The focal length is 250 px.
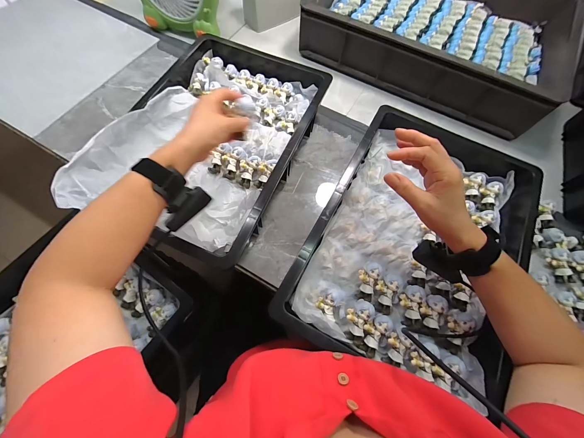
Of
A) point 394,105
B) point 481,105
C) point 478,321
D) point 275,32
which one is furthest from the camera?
point 275,32

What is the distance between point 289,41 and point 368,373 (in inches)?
28.70

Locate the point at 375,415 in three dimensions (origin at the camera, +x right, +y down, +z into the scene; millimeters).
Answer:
(76, 179, 223)

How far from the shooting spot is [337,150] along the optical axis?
1.737ft

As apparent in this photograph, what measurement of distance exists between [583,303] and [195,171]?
653 millimetres

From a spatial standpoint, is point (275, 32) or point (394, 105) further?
point (275, 32)

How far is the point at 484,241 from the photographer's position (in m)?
0.289

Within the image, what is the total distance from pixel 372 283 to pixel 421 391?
0.154m

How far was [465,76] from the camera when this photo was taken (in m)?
0.471

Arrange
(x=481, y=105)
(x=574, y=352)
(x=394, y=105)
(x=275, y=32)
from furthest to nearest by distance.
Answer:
(x=275, y=32)
(x=394, y=105)
(x=481, y=105)
(x=574, y=352)

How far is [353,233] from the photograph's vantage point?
432 millimetres

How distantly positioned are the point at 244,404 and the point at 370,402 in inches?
4.81

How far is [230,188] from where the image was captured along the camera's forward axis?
439 mm

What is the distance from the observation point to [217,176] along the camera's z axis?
0.452 m

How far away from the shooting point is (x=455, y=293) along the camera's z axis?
1.245 ft

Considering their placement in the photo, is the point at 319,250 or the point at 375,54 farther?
the point at 375,54

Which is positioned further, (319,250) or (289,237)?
(289,237)

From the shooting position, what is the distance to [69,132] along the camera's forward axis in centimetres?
50.5

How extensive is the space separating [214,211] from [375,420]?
345 mm

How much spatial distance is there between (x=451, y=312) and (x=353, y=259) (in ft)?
0.536

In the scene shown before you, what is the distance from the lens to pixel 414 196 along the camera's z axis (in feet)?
0.954

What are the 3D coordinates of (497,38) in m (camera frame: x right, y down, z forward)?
(0.454, -0.398, 0.542)

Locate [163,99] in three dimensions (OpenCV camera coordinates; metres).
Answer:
(-0.238, -0.221, 0.455)
